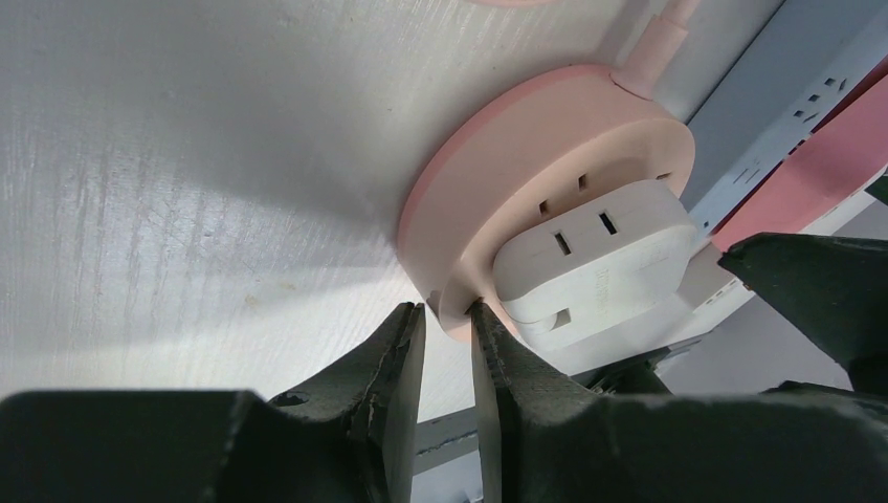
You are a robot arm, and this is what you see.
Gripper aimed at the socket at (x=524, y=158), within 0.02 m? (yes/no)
no

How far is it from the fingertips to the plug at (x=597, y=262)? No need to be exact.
2 in

